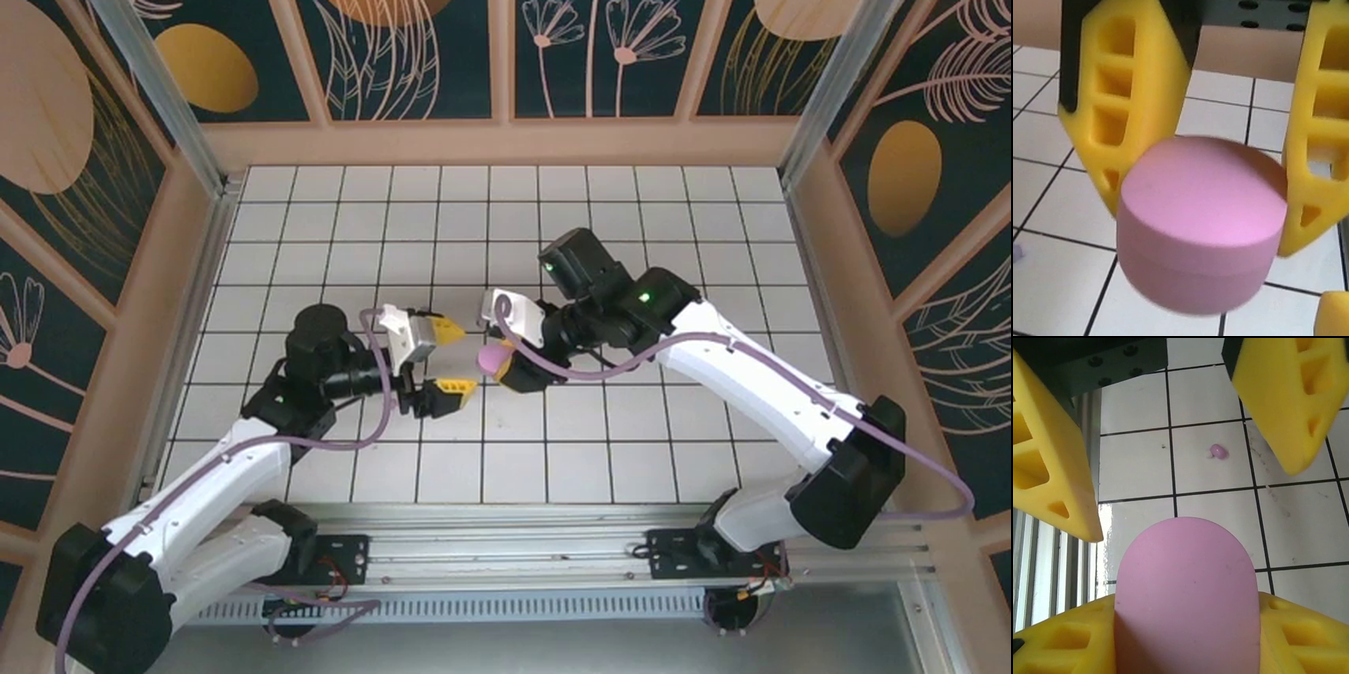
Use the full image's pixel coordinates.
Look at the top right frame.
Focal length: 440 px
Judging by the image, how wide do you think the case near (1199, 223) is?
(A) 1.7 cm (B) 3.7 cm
(B)
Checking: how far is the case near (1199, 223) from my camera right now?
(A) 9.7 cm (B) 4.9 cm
(A)
